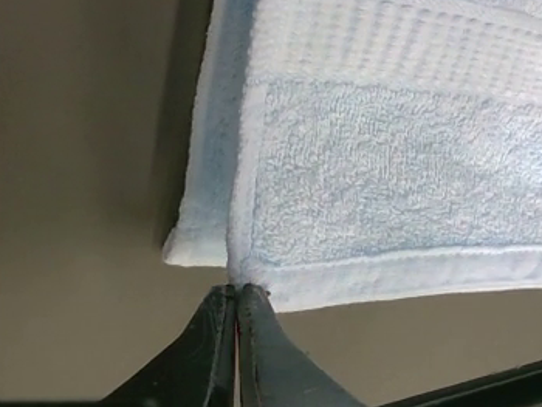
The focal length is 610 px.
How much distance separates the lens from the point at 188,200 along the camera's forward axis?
6.31 inches

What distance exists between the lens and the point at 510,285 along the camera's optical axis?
229 mm

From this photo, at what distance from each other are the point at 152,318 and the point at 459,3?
12.2cm

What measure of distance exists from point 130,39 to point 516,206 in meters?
0.143

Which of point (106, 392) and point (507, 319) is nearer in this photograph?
point (106, 392)

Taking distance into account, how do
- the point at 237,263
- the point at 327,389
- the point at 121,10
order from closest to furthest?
the point at 327,389
the point at 121,10
the point at 237,263

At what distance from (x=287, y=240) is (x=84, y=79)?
0.232 ft

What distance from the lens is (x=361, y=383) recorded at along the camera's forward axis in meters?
0.262

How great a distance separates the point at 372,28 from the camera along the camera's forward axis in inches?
5.97

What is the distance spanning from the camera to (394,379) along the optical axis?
27.3cm

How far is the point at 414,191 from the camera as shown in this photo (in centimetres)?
18.5

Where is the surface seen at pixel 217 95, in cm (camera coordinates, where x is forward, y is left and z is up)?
(14.7, 1.3, 2.6)

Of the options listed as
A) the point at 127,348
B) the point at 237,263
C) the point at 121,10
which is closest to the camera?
the point at 121,10

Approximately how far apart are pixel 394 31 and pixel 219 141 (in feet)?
0.170

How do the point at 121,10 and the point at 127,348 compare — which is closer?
the point at 121,10

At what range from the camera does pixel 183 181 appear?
6.24 inches

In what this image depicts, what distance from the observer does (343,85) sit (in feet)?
0.519

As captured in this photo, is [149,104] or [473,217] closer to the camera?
[149,104]

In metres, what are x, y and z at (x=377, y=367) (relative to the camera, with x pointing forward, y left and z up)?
(0.260, -0.045, -0.070)

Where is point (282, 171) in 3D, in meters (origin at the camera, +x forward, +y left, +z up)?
(0.161, -0.003, 0.009)

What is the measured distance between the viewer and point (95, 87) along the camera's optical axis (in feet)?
0.437

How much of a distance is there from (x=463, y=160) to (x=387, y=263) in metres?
0.039

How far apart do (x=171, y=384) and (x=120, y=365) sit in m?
0.112
